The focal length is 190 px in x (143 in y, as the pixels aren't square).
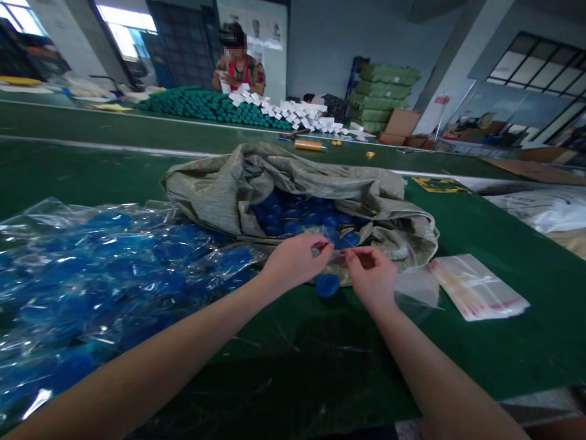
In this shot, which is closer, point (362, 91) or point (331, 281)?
point (331, 281)

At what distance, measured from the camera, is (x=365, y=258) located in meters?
0.302

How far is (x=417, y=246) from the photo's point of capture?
447 millimetres

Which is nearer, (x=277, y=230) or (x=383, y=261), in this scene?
(x=383, y=261)

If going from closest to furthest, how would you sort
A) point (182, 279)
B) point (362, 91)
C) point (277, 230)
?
point (182, 279) → point (277, 230) → point (362, 91)

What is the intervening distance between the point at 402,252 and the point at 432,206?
0.416m

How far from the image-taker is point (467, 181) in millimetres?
998

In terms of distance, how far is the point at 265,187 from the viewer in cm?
53.5

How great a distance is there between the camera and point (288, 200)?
0.590 metres

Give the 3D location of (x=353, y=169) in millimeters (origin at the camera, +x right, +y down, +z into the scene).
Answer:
(252, -280, 765)

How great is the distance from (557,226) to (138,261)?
1.485 m

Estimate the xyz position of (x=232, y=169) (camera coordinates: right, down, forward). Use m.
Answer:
(-0.126, -0.143, 0.439)

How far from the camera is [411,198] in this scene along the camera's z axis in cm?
71.0

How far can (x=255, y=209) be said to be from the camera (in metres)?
0.513

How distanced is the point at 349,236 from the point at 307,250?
230 millimetres

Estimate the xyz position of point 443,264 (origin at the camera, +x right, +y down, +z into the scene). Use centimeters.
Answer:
(35.0, 13.8, 38.5)

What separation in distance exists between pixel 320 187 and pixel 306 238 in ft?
1.085

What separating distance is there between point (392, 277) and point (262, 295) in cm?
18.2

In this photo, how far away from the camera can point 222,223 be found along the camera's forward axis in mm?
429

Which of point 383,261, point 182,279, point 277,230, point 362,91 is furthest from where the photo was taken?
point 362,91

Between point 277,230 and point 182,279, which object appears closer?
point 182,279

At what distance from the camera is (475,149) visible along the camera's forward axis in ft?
5.597

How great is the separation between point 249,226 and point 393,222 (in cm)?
38.3
